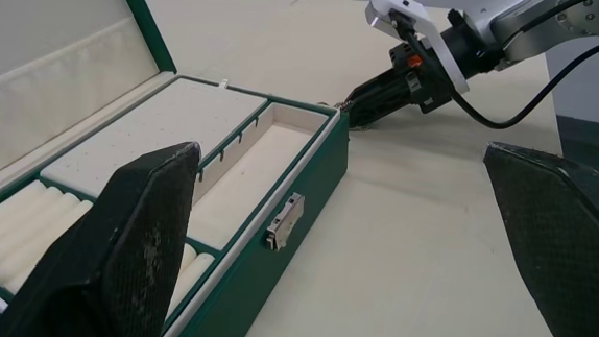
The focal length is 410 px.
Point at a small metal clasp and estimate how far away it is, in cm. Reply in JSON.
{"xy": [285, 220], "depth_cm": 22.4}
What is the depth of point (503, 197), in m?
0.093
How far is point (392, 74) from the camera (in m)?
0.353
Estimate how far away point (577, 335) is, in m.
0.068
